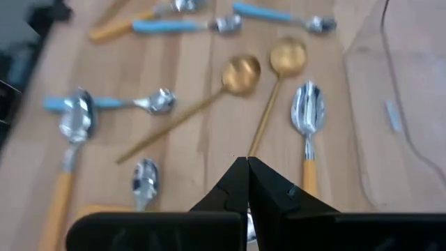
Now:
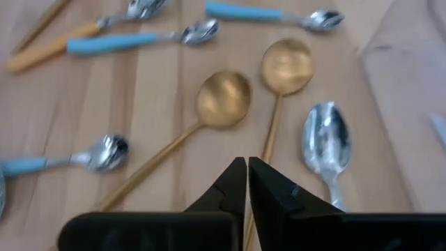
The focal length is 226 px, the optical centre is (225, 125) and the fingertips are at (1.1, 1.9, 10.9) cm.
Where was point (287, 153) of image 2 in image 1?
[280, 116]
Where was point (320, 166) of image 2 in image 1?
[301, 126]
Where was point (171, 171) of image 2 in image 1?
[201, 118]
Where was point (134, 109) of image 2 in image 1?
[178, 75]
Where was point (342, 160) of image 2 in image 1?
[317, 124]
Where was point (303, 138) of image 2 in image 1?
[292, 106]
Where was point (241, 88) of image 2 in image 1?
[254, 68]
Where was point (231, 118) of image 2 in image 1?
[244, 88]
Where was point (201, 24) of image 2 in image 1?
[229, 18]
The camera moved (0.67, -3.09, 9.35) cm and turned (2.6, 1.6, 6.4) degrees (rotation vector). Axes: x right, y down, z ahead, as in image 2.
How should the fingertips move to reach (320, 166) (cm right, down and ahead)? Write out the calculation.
In image 1: (301, 126)
Lens distortion: small
With the camera's turn undone = (301, 126) rotated by (-2.6, -1.6, -6.4) degrees = (294, 128)
Shift in y = 128 − 166 = -38 px
Pixels from centre = 128 − 125 = 3 px
Depth = (focal length × move down − pixels from centre × move ahead) ÷ shift = (226 × (-3.09) − 3 × 9.35) ÷ (-38) = (-698.34 − 28.05) ÷ (-38) = -726.39 ÷ (-38) = 19.1 cm
Right of the camera ≈ 8.1 cm
Down from the camera ≈ 3.6 cm
Offset = (right, down, depth) − fingertips = (8.1, 3.6, 19.1) − (1.1, 1.9, 10.9) = (7.0, 1.7, 8.2) cm
Is that point where the fingertips would close? no
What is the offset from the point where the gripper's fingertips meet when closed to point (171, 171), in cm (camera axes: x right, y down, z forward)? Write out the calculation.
In image 1: (201, 118)
Lens distortion: small
With the camera's turn undone = (201, 118) rotated by (-2.6, -1.6, -6.4) degrees = (195, 131)
Shift in y = 131 − 171 = -40 px
Pixels from centre = 131 − 125 = 6 px
Depth = (focal length × move down − pixels from centre × move ahead) ÷ shift = (226 × (-3.09) − 6 × 9.35) ÷ (-40) = (-698.34 − 56.1) ÷ (-40) = -754.44 ÷ (-40) = 18.9 cm
Right of the camera = (x − centre x) × depth ÷ focal length = (171 − 225) × 18.9 ÷ 226 = -4.5 cm
Down from the camera = (y − centre y) × depth ÷ focal length = (171 − 125) × 18.9 ÷ 226 = 3.8 cm
Offset = (right, down, depth) − fingertips = (-4.5, 3.8, 18.9) − (1.1, 1.9, 10.9) = (-5.6, 1.9, 8.0) cm
Is that point where the fingertips would close? no
